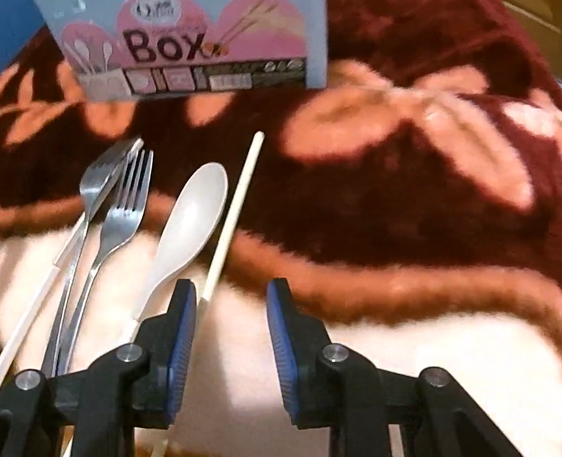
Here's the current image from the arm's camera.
the spot at column 48, row 365 distance from lens - 0.128 metres
distance camera to the spot at column 436, row 69 - 0.211 metres
the spot at column 368, row 286 distance to camera - 0.134 metres
camera-to-spot at column 101, row 314 distance - 0.140 metres
the spot at column 296, row 20 camera range - 0.161 metres
